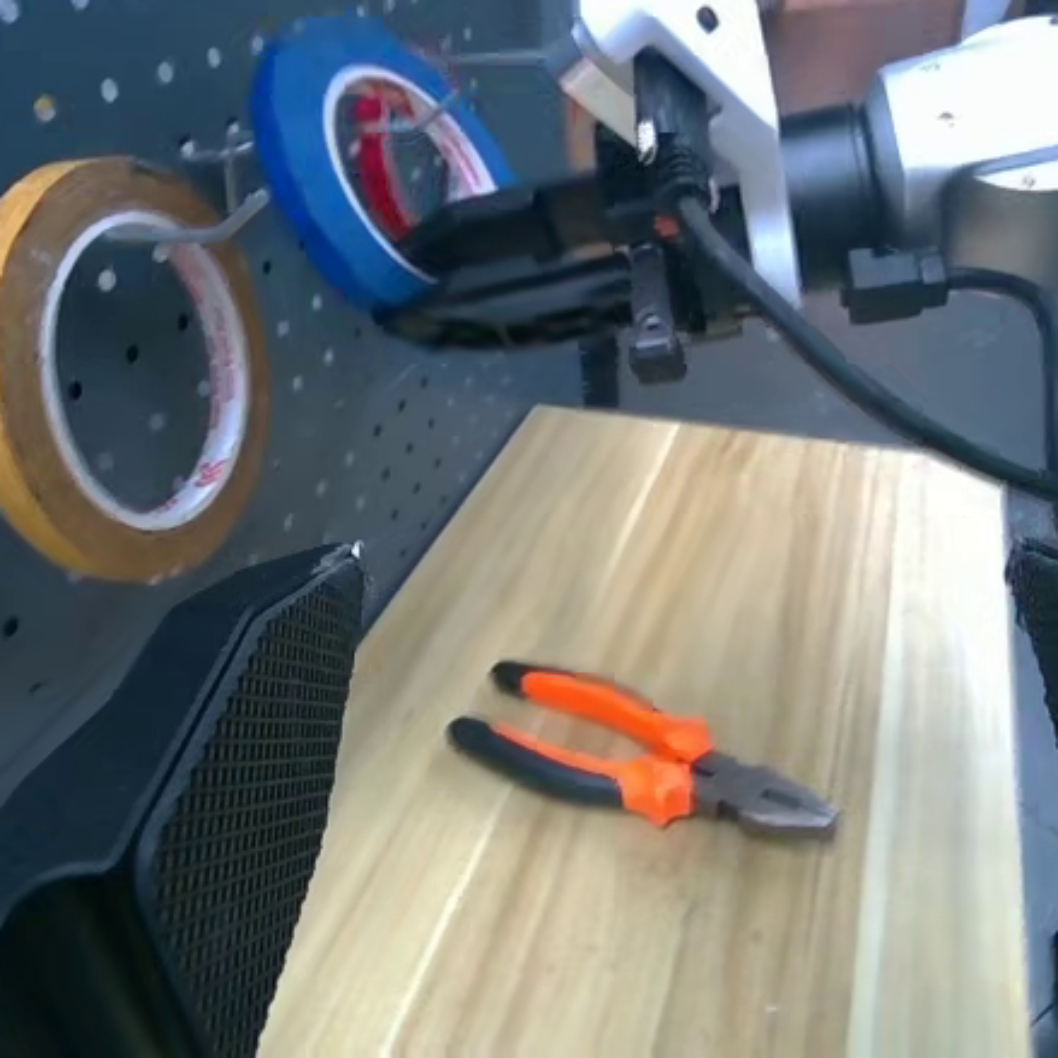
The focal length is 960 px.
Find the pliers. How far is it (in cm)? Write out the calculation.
Position in the image: (680, 779)
Edge pixels: (630, 811), (663, 713)
Span in the image = √((663 − 630)² + (811 − 713)²) = 103 px
Physical span ≈ 4.0 cm
Distance = focal length × physical span / span in the image = 960 × 4.0 / 103 = 37.3 cm
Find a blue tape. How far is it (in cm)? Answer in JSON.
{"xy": [302, 63], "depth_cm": 25.3}
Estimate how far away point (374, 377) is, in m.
0.426
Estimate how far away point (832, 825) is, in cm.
33.2
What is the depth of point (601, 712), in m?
0.383
